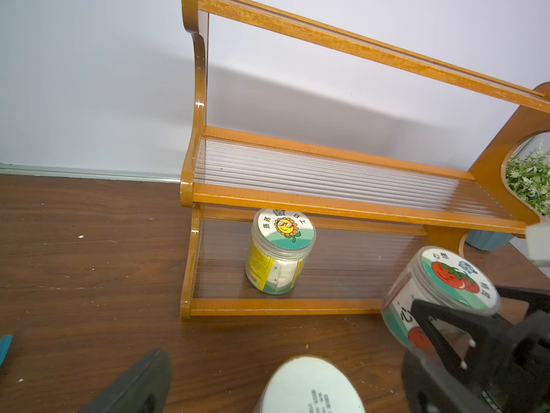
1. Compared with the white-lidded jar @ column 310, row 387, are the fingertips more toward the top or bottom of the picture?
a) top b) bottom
a
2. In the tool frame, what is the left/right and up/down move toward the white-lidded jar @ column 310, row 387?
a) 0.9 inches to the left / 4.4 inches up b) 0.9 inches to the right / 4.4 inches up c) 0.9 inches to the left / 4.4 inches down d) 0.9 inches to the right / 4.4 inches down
d
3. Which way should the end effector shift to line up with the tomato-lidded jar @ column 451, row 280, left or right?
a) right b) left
a
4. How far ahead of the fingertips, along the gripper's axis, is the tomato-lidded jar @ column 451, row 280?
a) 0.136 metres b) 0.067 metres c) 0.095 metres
a
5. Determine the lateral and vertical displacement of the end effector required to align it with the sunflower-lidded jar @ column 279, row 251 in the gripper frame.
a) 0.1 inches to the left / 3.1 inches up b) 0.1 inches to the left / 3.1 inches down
b
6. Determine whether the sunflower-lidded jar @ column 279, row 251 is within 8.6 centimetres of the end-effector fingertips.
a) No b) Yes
a
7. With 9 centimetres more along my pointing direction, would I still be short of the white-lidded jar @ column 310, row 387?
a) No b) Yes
a
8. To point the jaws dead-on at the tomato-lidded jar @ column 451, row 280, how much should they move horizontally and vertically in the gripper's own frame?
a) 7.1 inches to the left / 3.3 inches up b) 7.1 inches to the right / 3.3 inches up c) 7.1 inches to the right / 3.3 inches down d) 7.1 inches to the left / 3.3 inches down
c
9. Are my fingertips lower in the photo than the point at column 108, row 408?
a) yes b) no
b
